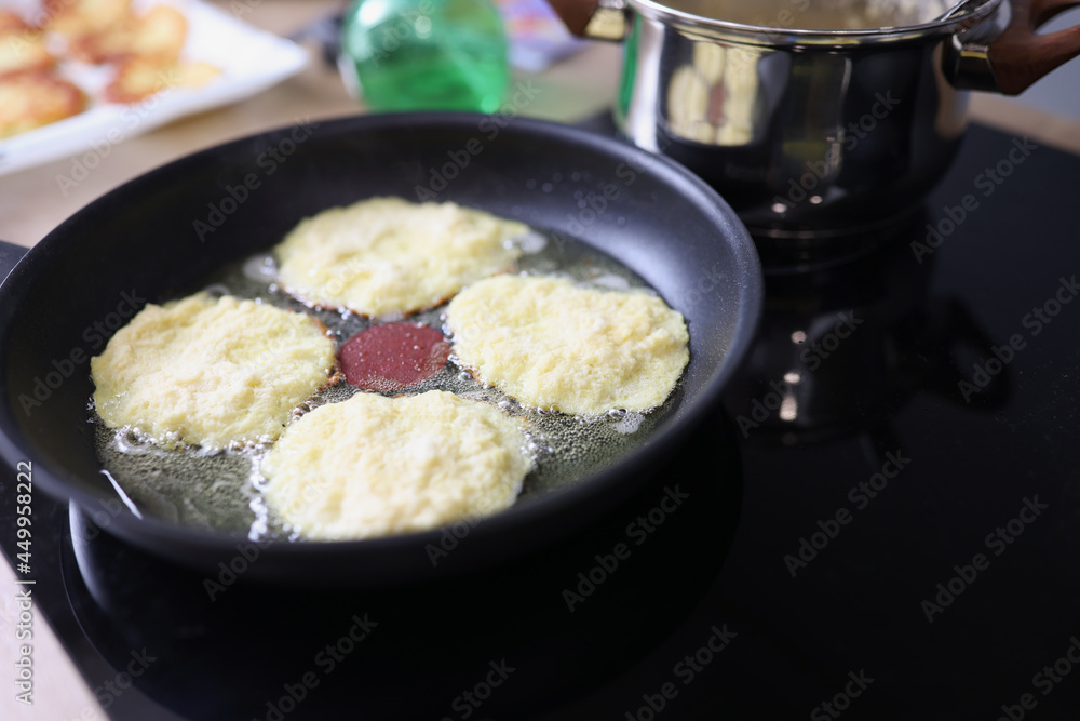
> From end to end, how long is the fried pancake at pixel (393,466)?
9 cm
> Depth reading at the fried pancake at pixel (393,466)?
40 cm
